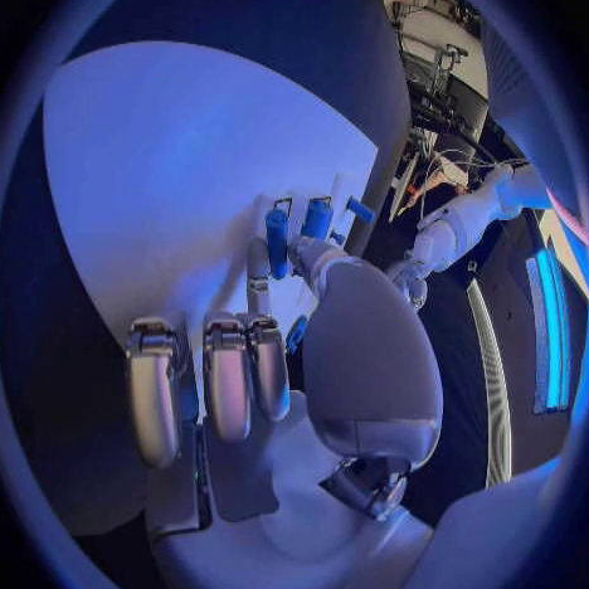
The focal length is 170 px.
Between the point at (417, 134) and the point at (196, 344), the nearer to the camera turns out to be the point at (196, 344).
Along the camera's viewing axis, the point at (242, 116) is 7 cm out.
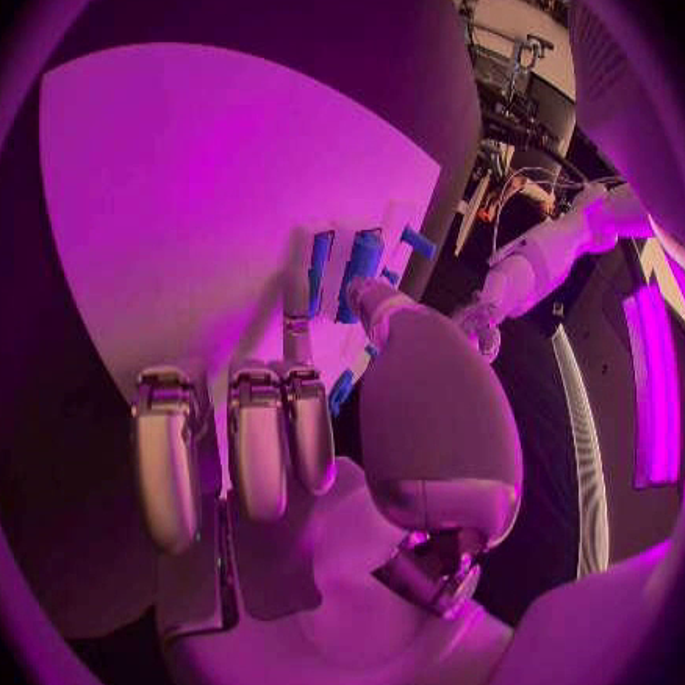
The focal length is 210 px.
Between the point at (269, 149) and the point at (291, 222), the nearer to the camera turns out to be the point at (269, 149).
Along the camera's viewing axis, the point at (426, 150) is 20 cm out.
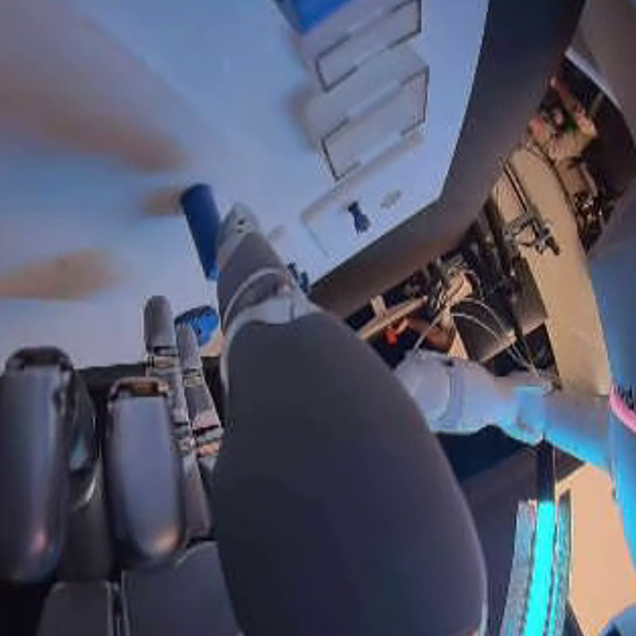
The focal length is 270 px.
Between the point at (448, 197) and the point at (88, 270), the nearer to the camera turns out to be the point at (88, 270).
Along the camera's viewing axis, the point at (448, 410) is 47 cm out.
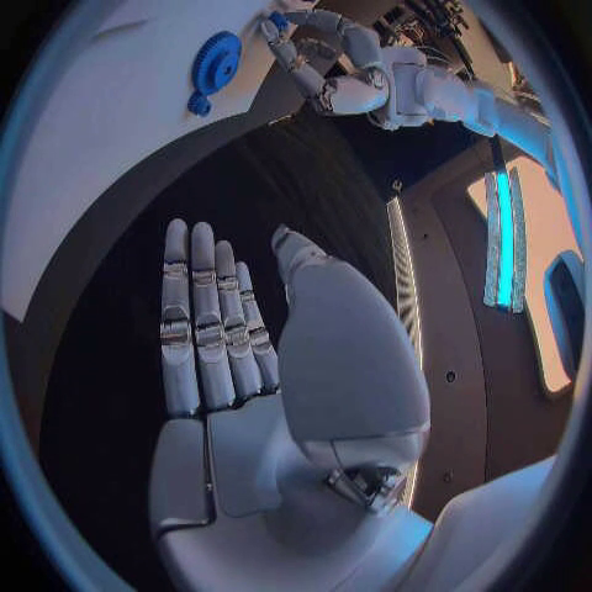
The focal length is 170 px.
Between the point at (370, 158) and the point at (168, 148), the nearer to the camera turns out to be the point at (168, 148).
Along the camera's viewing axis, the point at (364, 146) is 206 cm out.
